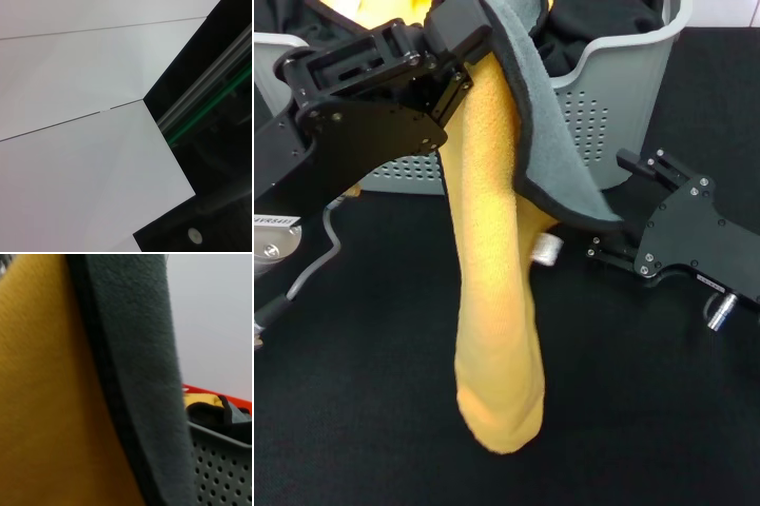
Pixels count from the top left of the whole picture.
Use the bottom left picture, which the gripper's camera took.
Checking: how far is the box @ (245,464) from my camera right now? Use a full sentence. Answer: The box @ (245,464) has a depth from the camera of 25 centimeters.
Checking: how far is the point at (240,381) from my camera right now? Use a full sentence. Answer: The point at (240,381) has a depth from the camera of 59 centimeters.
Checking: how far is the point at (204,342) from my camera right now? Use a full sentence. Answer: The point at (204,342) has a depth from the camera of 69 centimeters.
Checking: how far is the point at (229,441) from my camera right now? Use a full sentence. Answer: The point at (229,441) has a depth from the camera of 26 centimeters.
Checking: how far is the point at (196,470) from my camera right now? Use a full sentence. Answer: The point at (196,470) has a depth from the camera of 29 centimeters.
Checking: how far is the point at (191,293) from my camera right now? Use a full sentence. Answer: The point at (191,293) has a depth from the camera of 76 centimeters.
